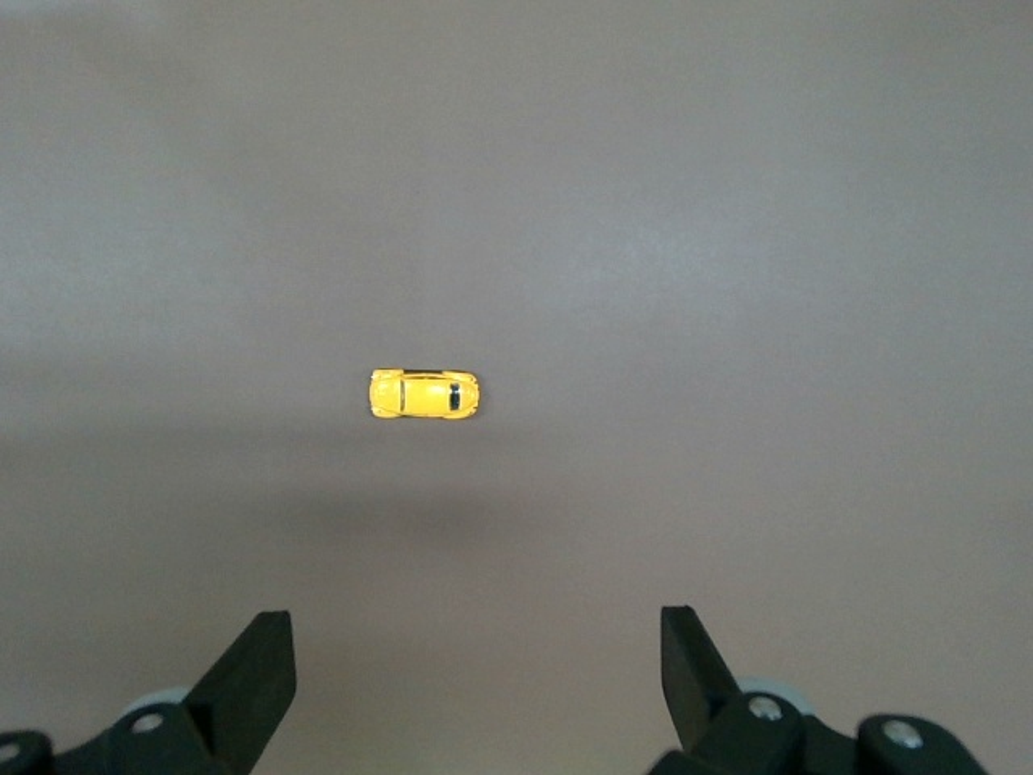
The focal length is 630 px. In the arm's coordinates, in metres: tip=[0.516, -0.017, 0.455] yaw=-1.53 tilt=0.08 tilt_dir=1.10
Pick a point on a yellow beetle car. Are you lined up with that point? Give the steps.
Yellow beetle car: at (399, 391)
Spot straight below the gripper: (535, 415)
Offset right in the image ≈ -0.123 m
Offset up in the image ≈ 0.027 m
Image right, in the arm's axes = (cos(yaw), sin(yaw)) = (cos(-1.53), sin(-1.53)) = (0.041, -0.999)
Image up, in the arm's axes = (-sin(yaw), cos(yaw)) = (0.999, 0.041)
Move = offset right · image right + offset up · image up = -0.123 · (0.041, -0.999) + 0.027 · (0.999, 0.041) = (0.022, 0.124) m
New position = tip + move = (0.516, -0.017) + (0.022, 0.124) = (0.538, 0.107) m
Distance to move = √(0.022² + 0.124²) = 0.126 m
Lined up (within 0.02 m)? 0.126 ≥ 0.02, so no
